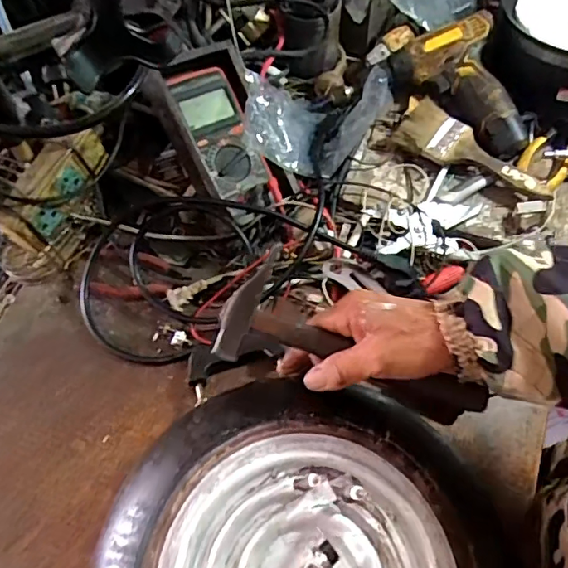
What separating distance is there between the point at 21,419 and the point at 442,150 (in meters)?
0.587

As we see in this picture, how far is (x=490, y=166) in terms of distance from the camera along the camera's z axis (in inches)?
25.48

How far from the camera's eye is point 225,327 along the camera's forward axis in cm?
39.9

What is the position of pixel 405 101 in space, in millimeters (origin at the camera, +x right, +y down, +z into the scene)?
(170, -257, 732)

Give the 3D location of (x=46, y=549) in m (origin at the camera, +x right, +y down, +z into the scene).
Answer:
(-0.223, 0.250, 0.493)

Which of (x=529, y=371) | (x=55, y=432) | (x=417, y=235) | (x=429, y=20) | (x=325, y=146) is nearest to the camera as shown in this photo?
(x=529, y=371)

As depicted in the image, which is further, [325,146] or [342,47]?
[342,47]

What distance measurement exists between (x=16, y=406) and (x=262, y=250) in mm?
332

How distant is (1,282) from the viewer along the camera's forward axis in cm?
64.4

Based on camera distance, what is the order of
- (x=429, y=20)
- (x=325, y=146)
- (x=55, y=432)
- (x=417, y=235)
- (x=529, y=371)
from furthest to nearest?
(x=429, y=20), (x=325, y=146), (x=417, y=235), (x=55, y=432), (x=529, y=371)

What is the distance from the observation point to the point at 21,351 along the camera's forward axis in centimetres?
60.3

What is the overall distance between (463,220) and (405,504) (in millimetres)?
375

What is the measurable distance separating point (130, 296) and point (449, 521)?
41.1 cm

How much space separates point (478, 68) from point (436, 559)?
594 mm

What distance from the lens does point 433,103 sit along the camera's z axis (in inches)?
26.74

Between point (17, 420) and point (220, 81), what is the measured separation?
17.89 inches

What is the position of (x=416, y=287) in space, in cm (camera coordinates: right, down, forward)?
(14.8, 0.4, 58.3)

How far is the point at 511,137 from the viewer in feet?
2.141

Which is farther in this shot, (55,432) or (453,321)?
(55,432)

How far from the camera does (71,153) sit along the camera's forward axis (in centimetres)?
53.8

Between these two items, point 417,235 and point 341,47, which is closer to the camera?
point 417,235

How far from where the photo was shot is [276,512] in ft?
1.206

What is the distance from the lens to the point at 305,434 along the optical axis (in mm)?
401
